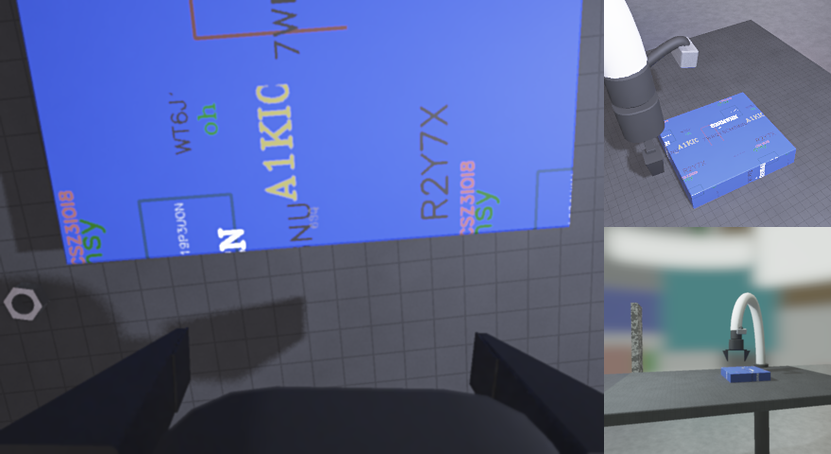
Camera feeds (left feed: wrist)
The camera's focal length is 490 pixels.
Input: Which way should the end effector shift to line up with the nut, left or right?
[A] left
[B] right
Output: A
Input: Would the hand remain short of the nut following a 4 cm forward move along its axis?
[A] Yes
[B] No
Output: A
